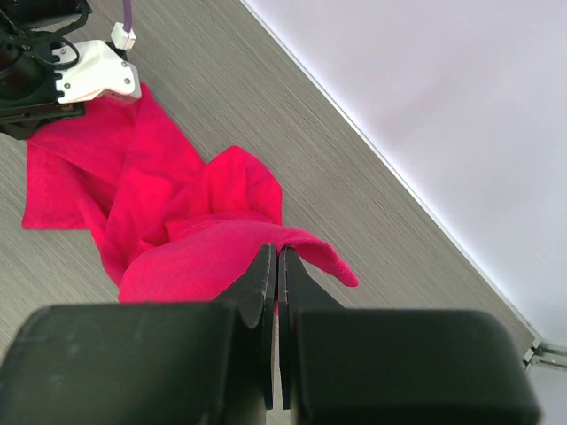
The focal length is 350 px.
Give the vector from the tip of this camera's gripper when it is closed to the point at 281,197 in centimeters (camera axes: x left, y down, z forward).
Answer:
(0.2, -3.9, 32.9)

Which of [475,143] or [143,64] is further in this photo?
[143,64]

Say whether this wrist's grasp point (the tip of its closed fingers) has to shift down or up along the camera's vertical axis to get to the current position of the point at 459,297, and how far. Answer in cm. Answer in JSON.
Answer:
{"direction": "down", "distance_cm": 11.7}

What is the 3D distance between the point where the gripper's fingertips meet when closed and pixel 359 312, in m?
0.115

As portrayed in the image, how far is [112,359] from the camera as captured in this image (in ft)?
0.104

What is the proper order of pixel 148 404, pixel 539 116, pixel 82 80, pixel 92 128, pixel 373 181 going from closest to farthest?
1. pixel 148 404
2. pixel 82 80
3. pixel 539 116
4. pixel 92 128
5. pixel 373 181

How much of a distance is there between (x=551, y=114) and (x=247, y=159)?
339 millimetres

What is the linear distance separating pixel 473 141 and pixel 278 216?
26.9 centimetres

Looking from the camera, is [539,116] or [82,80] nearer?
[82,80]

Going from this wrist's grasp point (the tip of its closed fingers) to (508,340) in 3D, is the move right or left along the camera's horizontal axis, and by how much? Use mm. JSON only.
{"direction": "right", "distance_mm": 25}

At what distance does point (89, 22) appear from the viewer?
1.566 ft

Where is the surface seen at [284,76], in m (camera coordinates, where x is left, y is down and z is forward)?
(0.000, -0.213, 0.543)

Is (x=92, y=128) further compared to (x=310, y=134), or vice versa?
(x=310, y=134)

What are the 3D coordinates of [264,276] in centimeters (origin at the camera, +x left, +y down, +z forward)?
(0.6, 1.9, 10.4)

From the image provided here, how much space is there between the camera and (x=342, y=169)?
1.763 feet

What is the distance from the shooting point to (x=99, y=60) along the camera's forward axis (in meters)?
0.336

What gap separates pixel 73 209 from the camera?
0.419 meters

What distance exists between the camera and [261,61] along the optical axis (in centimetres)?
53.7

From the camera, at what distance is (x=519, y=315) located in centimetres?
57.4

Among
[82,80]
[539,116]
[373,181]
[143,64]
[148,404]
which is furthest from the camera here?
[373,181]

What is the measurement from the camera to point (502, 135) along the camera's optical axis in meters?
0.406

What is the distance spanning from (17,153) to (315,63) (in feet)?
1.403

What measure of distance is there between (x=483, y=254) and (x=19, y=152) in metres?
0.678

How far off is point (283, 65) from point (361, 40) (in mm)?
137

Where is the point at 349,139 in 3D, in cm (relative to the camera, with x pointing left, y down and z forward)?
(-10.3, -11.6, 55.1)

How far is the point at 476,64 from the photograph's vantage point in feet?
1.230

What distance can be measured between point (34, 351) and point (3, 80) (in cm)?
36.7
